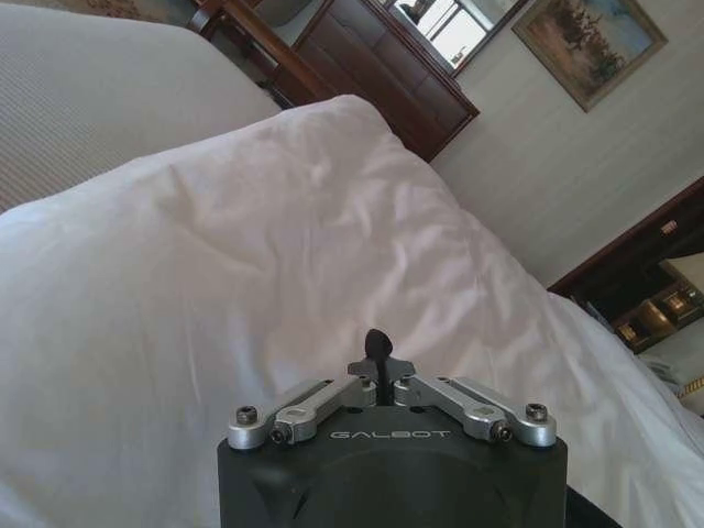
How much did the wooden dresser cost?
I can't tell the dresser's price from a photo.
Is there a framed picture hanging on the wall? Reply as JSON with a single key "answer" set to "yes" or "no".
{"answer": "yes"}
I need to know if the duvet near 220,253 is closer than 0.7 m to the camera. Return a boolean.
True
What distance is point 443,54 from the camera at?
2.98 m.
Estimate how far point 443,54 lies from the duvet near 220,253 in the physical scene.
3.11 m.
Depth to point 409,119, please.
2.77 m.
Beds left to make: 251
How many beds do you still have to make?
I still have 251 beds to make.
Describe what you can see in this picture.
My gripper is over a bed with rumpled white bedding, in a tilted view of a room with dark wooden furniture, a mirror and a framed painting on the wall.
